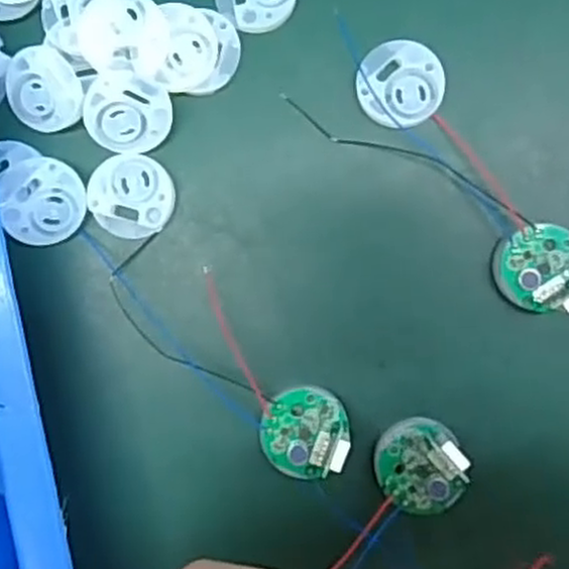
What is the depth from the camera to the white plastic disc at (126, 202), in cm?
23.6
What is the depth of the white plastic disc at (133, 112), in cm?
22.9
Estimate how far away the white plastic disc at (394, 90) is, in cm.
23.3
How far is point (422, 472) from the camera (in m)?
0.217
